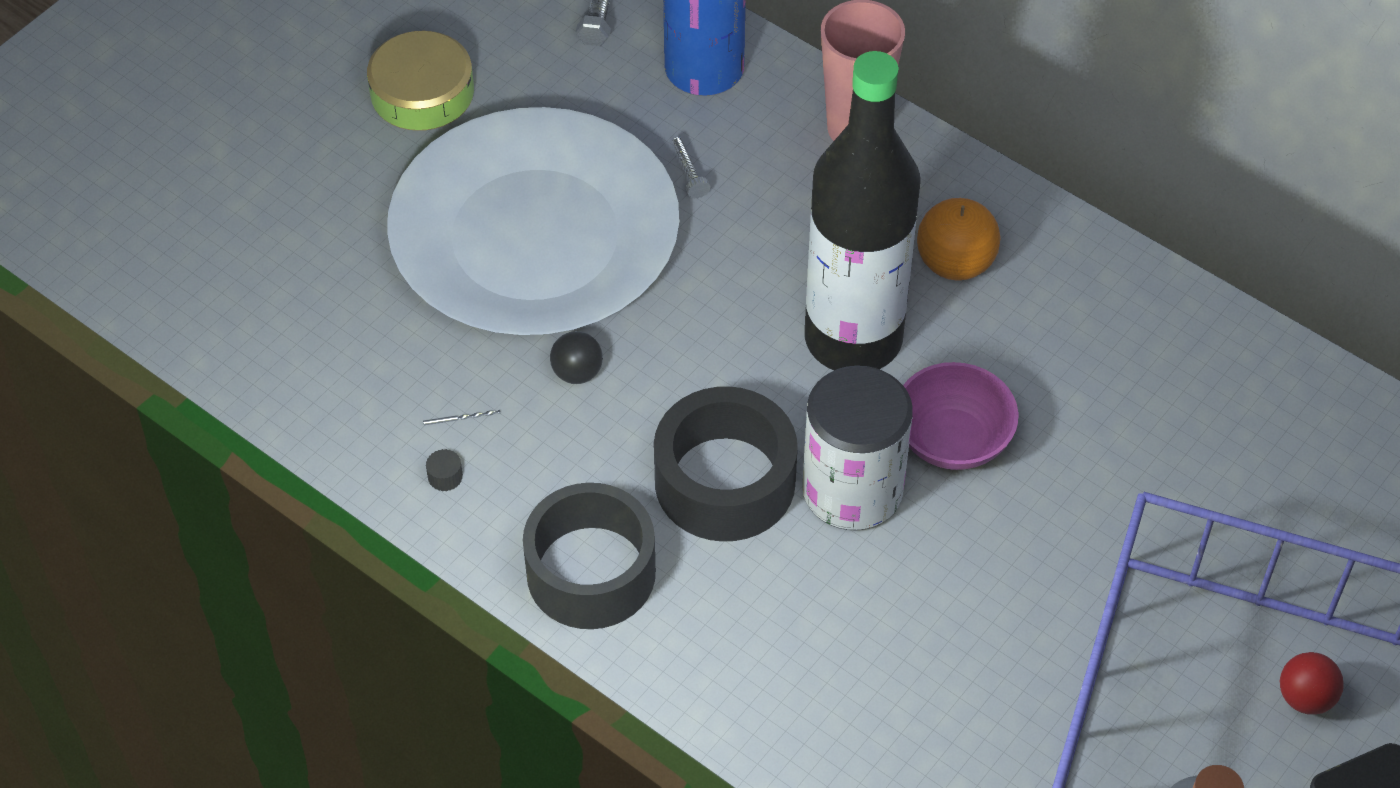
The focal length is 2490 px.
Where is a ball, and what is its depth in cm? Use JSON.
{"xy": [1311, 683], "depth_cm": 169.5}
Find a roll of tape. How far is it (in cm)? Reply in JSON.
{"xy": [725, 422], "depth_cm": 184.0}
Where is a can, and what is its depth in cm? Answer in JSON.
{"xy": [420, 80], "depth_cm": 201.6}
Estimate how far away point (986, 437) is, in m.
1.852
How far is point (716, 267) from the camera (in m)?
1.950
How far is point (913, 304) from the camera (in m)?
1.929
